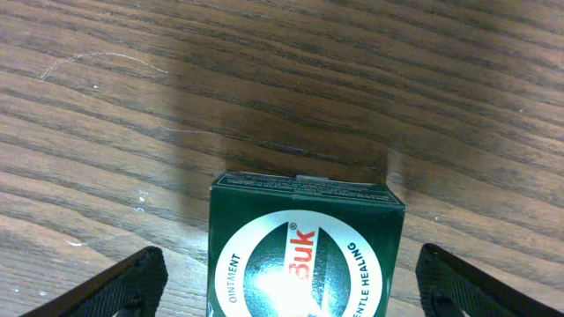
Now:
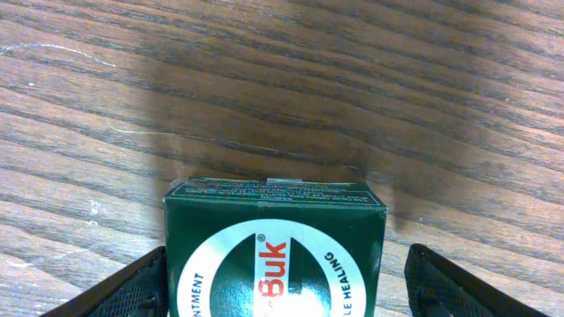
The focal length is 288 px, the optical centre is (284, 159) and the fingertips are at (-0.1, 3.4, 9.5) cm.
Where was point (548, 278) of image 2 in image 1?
[557, 280]
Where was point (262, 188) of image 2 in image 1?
[294, 183]
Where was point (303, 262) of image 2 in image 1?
[328, 250]
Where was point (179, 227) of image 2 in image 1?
[221, 213]
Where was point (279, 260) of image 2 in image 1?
[307, 247]
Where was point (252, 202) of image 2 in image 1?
[287, 194]
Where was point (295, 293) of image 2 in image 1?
[319, 277]
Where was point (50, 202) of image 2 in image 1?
[105, 190]
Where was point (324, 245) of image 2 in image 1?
[348, 236]
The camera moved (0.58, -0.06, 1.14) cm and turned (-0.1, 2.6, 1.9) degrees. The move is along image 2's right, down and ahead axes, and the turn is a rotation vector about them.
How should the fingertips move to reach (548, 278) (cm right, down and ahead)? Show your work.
In image 1: (557, 280)
Lens distortion: small
Corrected for the turn = (557, 280) rotated by (0.1, -2.6, -1.9) degrees = (537, 266)
Shift in y = 266 - 278 = -12 px
Pixels from centre = 266 - 159 = 107 px
Depth = (focal length · move down - pixels from centre · move ahead) / shift = (288 · (-0.06) - 107 · 1.14) / (-12) = (-17.28 - 121.98) / (-12) = -139.26 / (-12) = 11.6 cm
Right of the camera ≈ 10.8 cm
Down from the camera ≈ 4.9 cm
From the fingertips = (right, down, depth) - fingertips = (10.8, 4.9, 11.6) - (-0.1, 3.4, 9.5) = (10.9, 1.5, 2.1) cm
Between the fingers? no
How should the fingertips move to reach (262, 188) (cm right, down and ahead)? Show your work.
In image 1: (294, 183)
Lens distortion: small
Corrected for the turn = (294, 183) rotated by (0.1, -2.6, -1.9) degrees = (282, 182)
Shift in x = 282 - 262 = 20 px
Pixels from centre = 282 - 284 = -2 px
Depth = (focal length · move right - pixels from centre · move ahead) / shift = (288 · 0.58 - (-2) · 1.14) / 20 = (167.04 - (-2.28)) / 20 = 169.32 / 20 = 8.5 cm
Right of the camera = (x - centre x) · depth / focal length = (262 - 284) · 8.5 / 288 = -0.6 cm
Down from the camera = (y - centre y) · depth / focal length = (188 - 159) · 8.5 / 288 = 0.9 cm
From the fingertips = (right, down, depth) - fingertips = (-0.6, 0.9, 8.5) - (-0.1, 3.4, 9.5) = (-0.5, -2.5, -1.0) cm
Between the fingers? no
